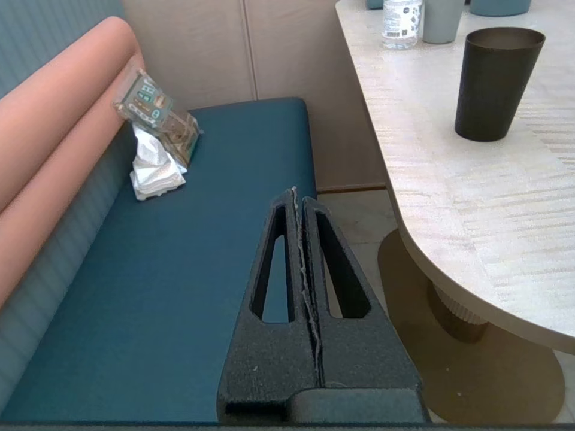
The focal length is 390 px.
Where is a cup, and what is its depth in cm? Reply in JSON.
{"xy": [495, 82], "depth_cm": 43.7}
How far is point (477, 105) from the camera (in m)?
0.465
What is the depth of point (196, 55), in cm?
133.0
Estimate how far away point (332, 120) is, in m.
1.482
